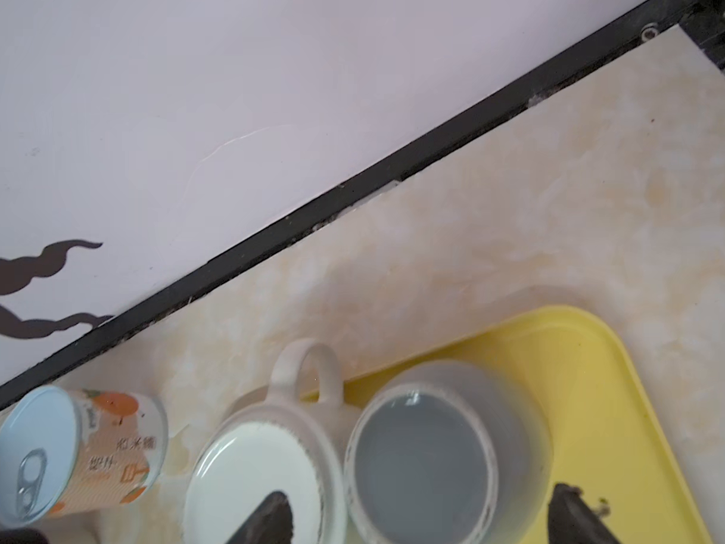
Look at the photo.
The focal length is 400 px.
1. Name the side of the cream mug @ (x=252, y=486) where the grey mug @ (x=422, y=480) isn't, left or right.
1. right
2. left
2
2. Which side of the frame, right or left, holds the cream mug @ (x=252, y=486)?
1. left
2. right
1
